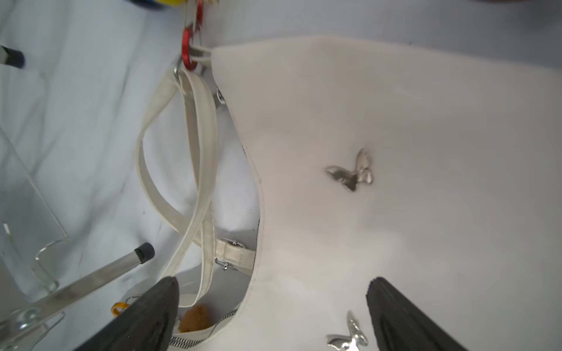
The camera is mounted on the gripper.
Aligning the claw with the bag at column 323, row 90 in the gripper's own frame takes 0.031 meters to the right and 0.077 meters up.
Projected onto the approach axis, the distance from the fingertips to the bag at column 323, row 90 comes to 0.075 meters.
